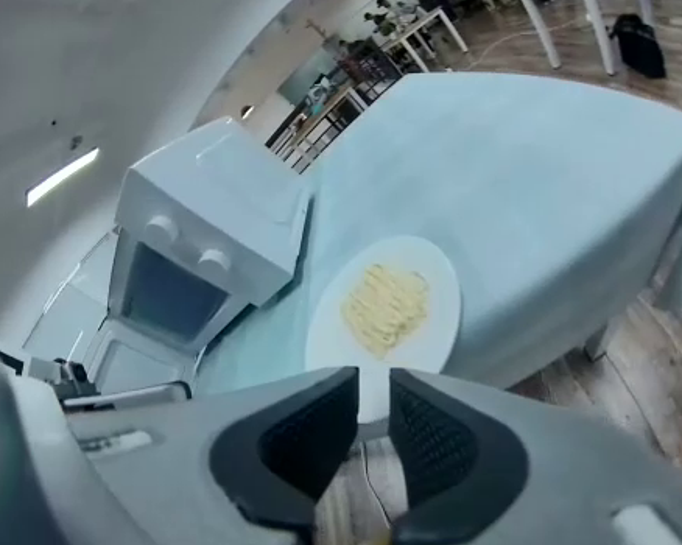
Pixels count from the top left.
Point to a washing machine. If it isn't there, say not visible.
not visible
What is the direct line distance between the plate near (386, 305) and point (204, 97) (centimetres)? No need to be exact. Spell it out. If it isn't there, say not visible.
Four hundred ten centimetres.
